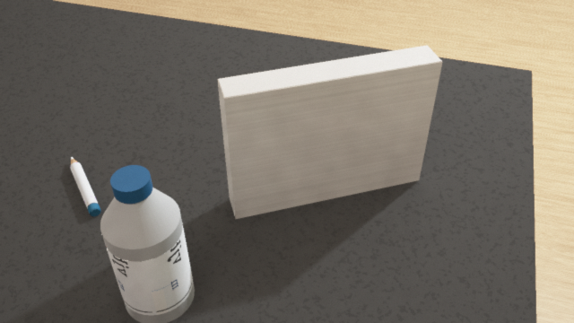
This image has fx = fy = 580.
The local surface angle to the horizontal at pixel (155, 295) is 90 deg.
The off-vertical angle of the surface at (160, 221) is 33 deg.
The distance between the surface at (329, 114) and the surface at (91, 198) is 27.3 centimetres.
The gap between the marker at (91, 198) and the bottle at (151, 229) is 9.7 centimetres.
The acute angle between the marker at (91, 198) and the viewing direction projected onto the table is 29 deg.
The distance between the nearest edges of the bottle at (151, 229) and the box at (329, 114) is 8.3 centimetres.
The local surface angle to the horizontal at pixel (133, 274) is 90 deg.
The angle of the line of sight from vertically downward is 49 deg.
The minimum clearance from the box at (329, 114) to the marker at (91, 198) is 13.7 centimetres.
